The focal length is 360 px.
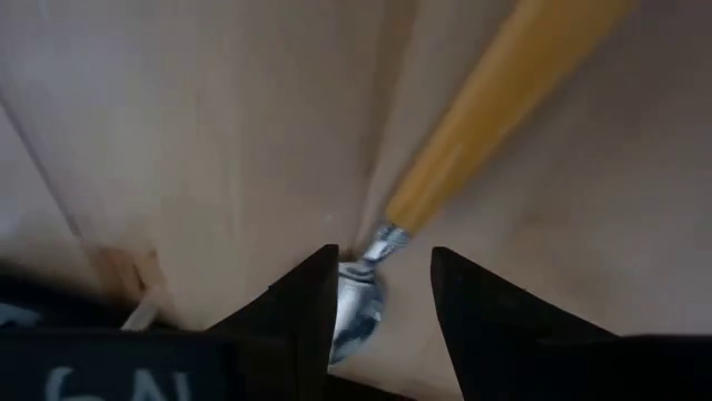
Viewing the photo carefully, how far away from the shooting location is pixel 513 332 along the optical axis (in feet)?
0.21

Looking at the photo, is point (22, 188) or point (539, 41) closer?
point (539, 41)

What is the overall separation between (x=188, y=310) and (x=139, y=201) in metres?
0.08

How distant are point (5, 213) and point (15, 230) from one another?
13 mm

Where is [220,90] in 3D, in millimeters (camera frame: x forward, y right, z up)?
(113, -43, 36)

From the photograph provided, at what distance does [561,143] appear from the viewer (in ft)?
0.34

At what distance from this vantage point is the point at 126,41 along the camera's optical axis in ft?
0.35

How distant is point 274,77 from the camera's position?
107mm

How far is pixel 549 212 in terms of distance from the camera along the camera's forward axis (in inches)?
4.78

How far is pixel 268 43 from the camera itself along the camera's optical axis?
0.332ft

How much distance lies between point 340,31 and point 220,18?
34mm

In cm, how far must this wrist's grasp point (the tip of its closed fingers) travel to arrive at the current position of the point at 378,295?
5.5

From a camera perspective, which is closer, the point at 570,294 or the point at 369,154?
the point at 369,154

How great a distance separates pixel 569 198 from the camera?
0.12 metres

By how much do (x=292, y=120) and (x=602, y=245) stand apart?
0.380 ft

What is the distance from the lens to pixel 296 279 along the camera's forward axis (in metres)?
0.08

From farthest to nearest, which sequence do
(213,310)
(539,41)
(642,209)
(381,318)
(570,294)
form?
(213,310), (381,318), (570,294), (642,209), (539,41)

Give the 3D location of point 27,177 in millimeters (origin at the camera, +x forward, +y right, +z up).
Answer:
(157, -146, 12)

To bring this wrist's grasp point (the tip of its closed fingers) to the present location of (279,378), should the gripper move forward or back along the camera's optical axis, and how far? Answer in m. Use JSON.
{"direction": "back", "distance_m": 0.061}

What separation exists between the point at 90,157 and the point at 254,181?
69mm

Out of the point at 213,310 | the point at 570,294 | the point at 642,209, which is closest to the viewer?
the point at 642,209

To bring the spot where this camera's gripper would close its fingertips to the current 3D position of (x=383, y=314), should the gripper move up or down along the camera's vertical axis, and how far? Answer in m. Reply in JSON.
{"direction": "down", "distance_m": 0.034}

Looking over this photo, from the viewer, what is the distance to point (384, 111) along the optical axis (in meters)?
0.11

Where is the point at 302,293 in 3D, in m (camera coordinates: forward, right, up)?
(0.074, -0.012, -0.018)

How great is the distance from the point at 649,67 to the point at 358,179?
0.09 meters

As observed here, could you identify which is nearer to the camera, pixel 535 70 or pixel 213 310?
pixel 535 70

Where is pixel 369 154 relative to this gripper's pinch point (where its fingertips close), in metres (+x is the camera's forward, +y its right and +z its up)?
(0.009, -0.006, 0.035)
